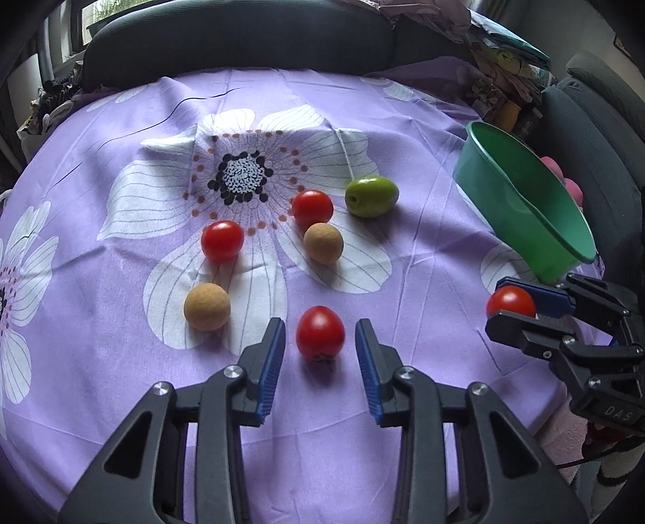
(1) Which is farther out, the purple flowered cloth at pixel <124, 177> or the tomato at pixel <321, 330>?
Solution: It would be the purple flowered cloth.
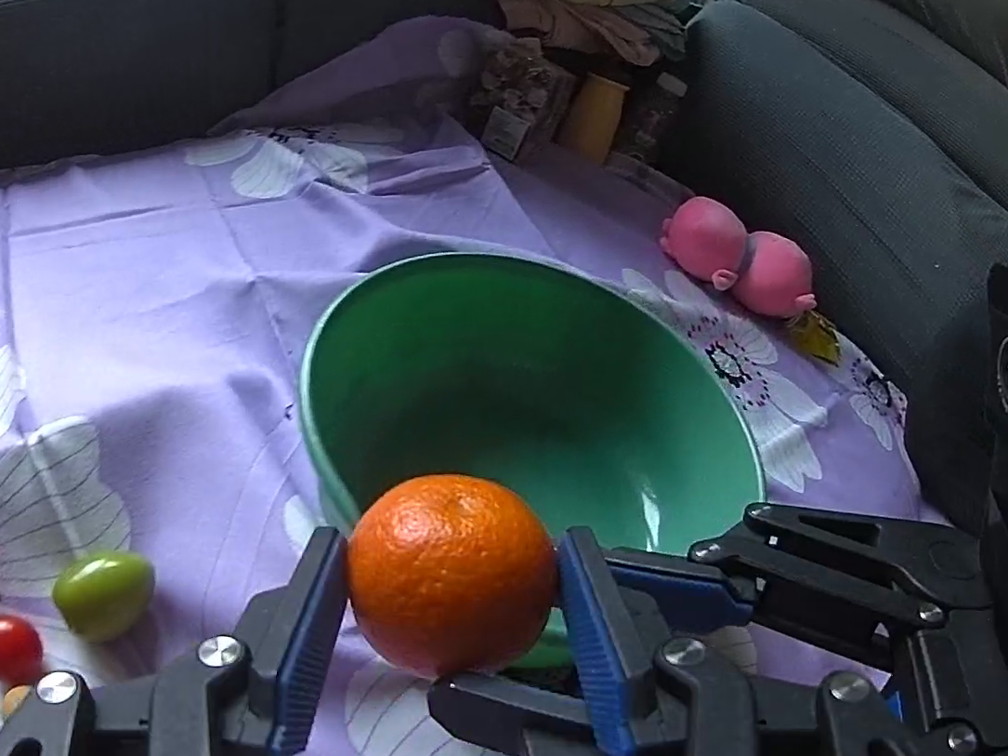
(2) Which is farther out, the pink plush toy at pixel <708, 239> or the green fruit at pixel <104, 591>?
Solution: It would be the pink plush toy.
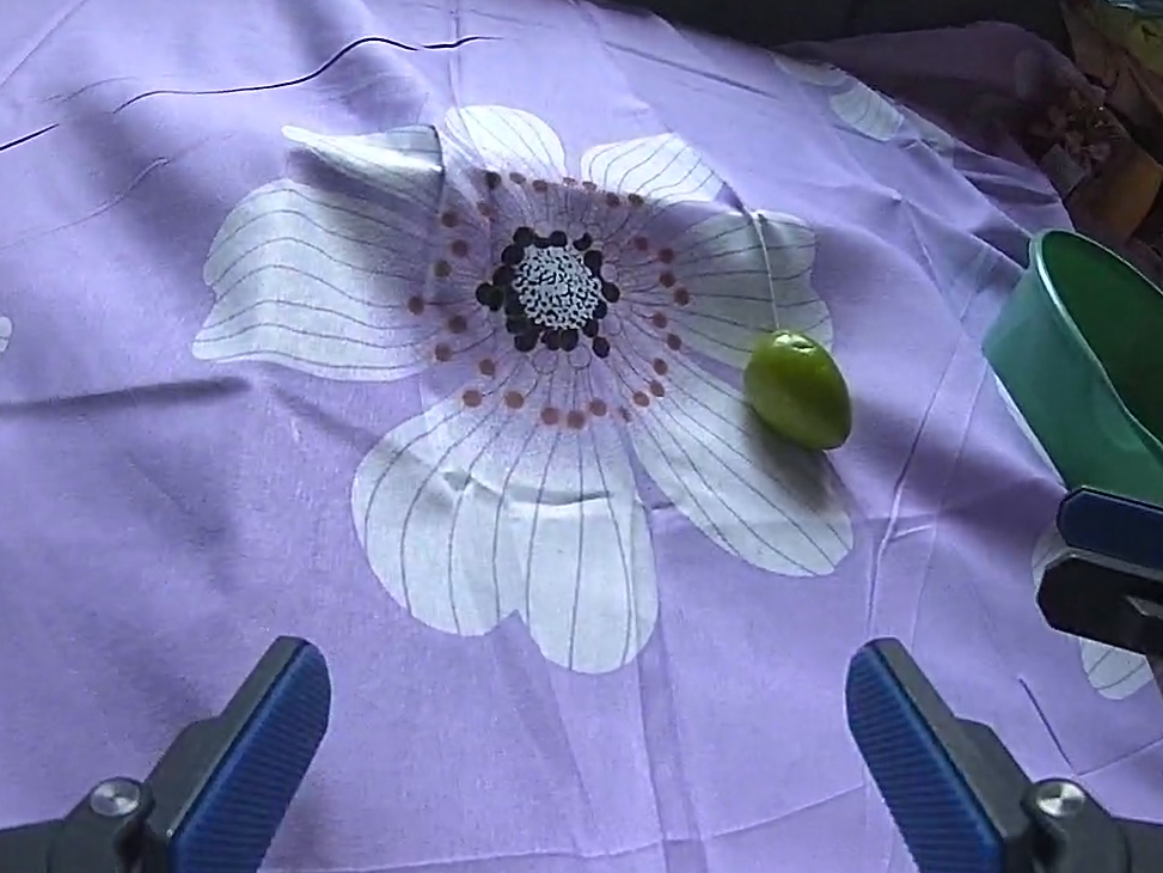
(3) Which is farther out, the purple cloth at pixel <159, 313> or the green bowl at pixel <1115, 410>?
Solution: It would be the green bowl.
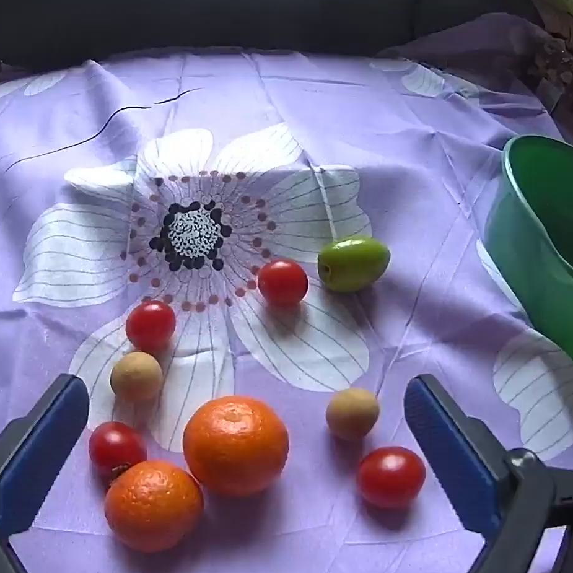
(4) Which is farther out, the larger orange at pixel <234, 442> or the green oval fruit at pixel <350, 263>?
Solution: It would be the green oval fruit.
